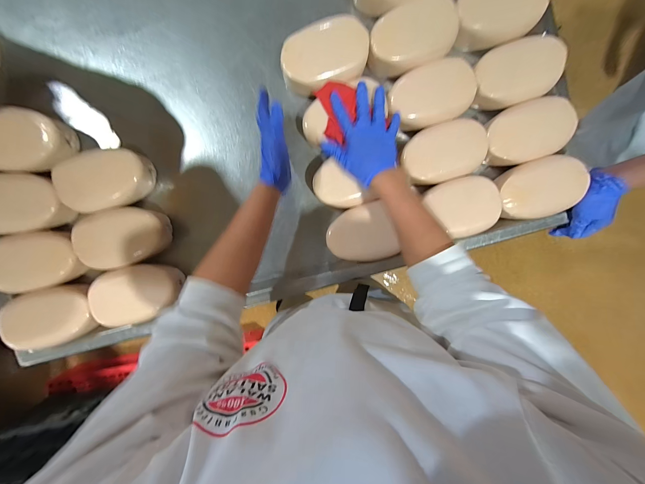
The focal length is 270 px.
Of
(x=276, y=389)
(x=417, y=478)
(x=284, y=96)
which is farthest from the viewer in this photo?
(x=284, y=96)

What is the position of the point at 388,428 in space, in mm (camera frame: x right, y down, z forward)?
(40, 112, 163)

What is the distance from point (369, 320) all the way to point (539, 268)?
1.438 meters

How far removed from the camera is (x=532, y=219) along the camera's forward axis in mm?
495

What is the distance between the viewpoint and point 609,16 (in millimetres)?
1261

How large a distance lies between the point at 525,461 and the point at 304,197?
1.514 feet

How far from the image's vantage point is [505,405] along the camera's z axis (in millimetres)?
175

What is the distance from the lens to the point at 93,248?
1.544ft

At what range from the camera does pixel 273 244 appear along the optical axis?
54.6cm

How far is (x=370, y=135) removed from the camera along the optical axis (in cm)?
43.9

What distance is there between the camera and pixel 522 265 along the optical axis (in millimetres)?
1343

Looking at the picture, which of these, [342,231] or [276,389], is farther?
[342,231]

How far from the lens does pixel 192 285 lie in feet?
1.148

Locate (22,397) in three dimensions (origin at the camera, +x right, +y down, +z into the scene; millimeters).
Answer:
(-1416, 732, 1286)

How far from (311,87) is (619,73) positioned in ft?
5.097

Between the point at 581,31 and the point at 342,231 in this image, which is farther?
the point at 581,31

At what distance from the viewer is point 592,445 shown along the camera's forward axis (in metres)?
0.162

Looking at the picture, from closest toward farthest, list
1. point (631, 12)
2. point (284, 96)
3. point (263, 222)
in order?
point (263, 222) → point (284, 96) → point (631, 12)

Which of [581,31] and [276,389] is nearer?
[276,389]

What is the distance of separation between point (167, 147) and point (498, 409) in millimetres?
604

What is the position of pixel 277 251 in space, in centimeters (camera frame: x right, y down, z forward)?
(-9.0, 1.8, 54.4)

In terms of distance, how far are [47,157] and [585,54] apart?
2041mm

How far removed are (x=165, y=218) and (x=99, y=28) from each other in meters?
0.363
